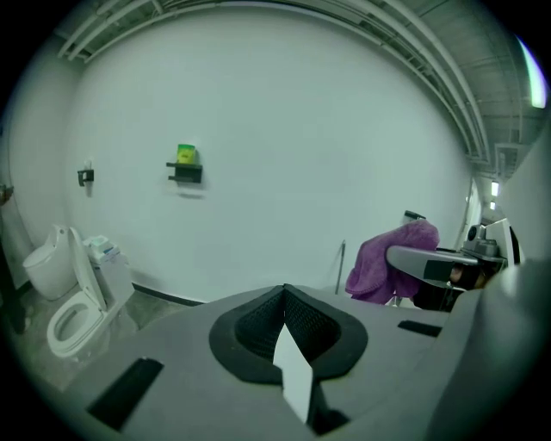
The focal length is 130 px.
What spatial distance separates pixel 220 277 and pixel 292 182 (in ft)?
2.642

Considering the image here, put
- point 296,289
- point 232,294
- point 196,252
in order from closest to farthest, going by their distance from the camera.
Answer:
point 296,289 < point 196,252 < point 232,294

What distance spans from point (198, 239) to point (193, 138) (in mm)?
592

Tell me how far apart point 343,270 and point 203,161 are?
48.30 inches

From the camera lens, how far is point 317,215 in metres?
0.795

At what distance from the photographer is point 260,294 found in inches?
3.59

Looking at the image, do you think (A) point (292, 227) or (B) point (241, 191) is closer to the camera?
(B) point (241, 191)

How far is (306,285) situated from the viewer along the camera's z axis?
3.157ft

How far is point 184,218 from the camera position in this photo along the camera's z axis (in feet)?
2.264

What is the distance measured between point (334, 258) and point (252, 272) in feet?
1.980

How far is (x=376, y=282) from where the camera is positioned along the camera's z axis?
128mm

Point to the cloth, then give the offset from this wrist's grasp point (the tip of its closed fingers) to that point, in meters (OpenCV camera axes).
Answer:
[372,264], offset (0.104, 0.001, 0.025)

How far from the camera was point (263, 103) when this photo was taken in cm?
56.5

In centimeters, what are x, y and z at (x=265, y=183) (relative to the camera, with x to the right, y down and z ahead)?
(-7.7, -20.3, 69.8)

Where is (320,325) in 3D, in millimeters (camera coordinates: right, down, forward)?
(24, 61, 62)

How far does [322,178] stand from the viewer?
2.394ft

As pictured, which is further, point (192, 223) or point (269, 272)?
point (269, 272)

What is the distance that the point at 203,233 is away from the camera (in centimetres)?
73.5
